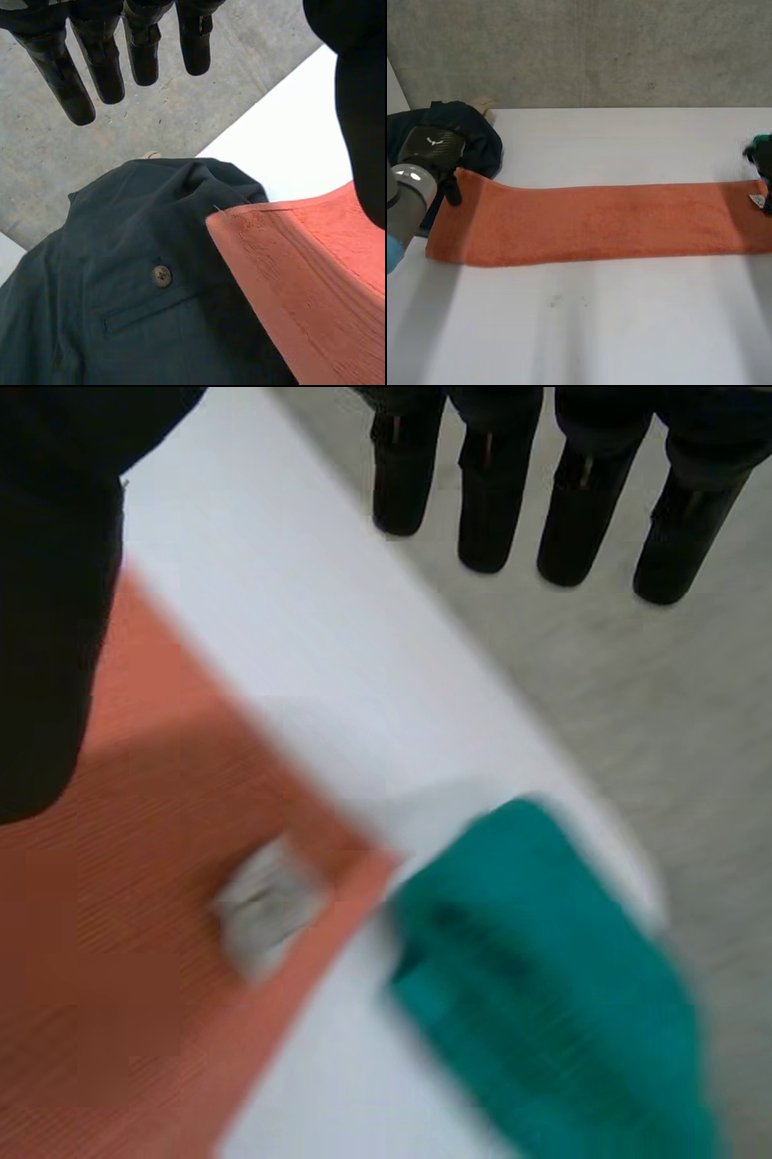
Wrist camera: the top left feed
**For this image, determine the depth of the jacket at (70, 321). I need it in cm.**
24.1

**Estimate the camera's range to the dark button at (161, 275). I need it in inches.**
9.0

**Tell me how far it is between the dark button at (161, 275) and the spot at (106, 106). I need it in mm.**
435

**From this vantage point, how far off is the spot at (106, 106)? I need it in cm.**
58.1

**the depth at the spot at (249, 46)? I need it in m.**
0.612

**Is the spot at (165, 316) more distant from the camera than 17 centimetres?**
Yep

